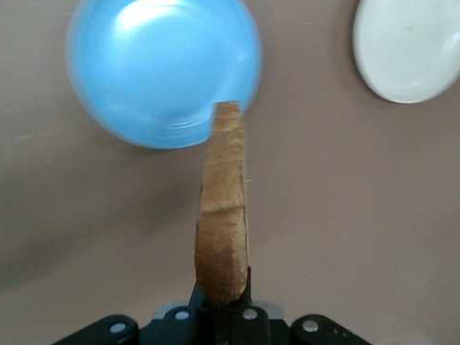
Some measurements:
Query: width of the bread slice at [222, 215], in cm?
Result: The bread slice at [222, 215]: about 1.8 cm.
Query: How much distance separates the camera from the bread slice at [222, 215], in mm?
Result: It's about 136 mm away.
